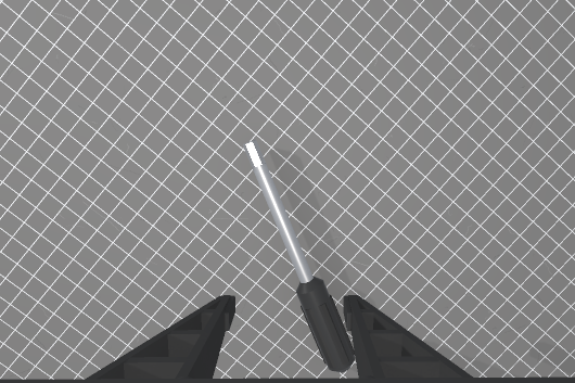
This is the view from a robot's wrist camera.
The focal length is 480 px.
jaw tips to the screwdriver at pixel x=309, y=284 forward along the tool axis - 2.7cm
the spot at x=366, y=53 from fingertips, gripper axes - Right 3.0cm; up 8.8cm; forward 4.0cm
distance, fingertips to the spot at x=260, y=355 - 5.6cm
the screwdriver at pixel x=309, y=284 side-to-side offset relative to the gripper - Right 0.7cm
